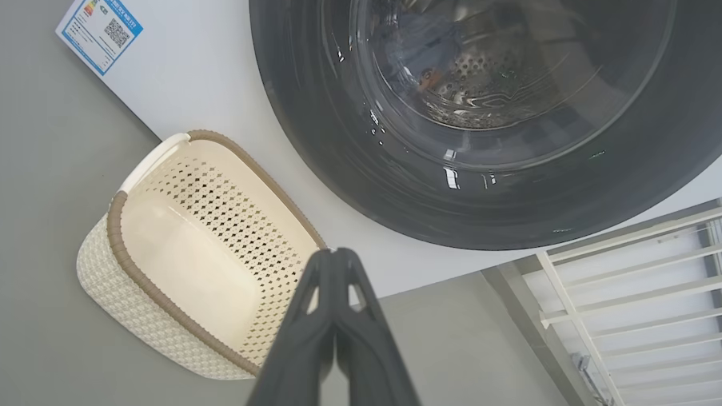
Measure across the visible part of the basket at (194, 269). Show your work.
Physical size ≈ 23.6 cm
Endpoints: (146, 342), (262, 171)
Size in the image = sqrt((262 - 146)^2 + (342 - 171)^2) = 207 px
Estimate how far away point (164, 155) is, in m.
0.420
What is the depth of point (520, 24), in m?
0.382
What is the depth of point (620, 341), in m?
1.636
